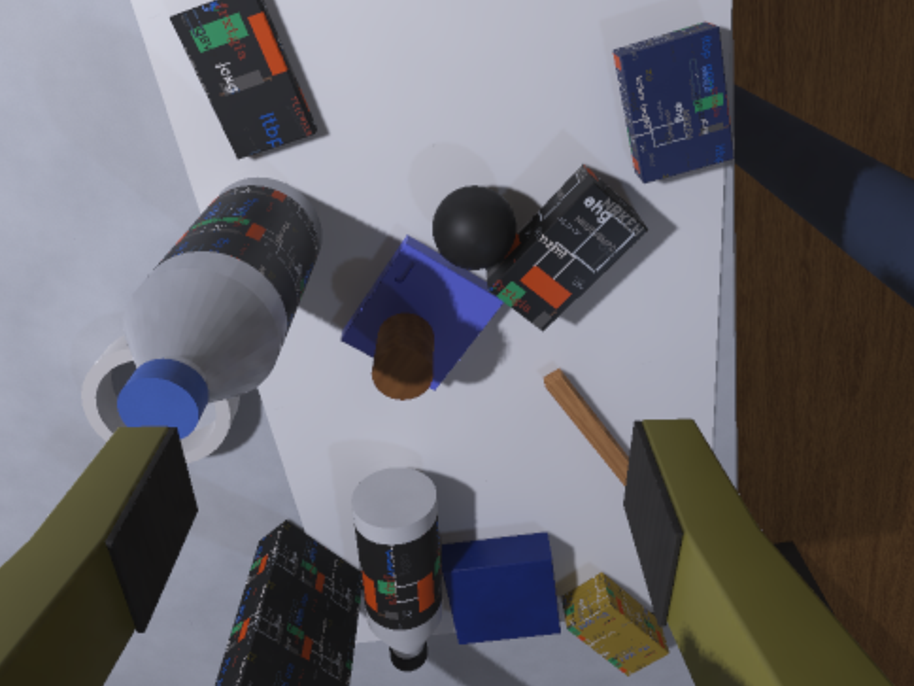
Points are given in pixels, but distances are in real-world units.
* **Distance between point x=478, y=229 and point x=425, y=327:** 8 cm
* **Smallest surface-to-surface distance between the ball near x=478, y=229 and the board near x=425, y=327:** 1 cm
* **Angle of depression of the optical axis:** 59°
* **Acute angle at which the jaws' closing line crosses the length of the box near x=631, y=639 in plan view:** 48°
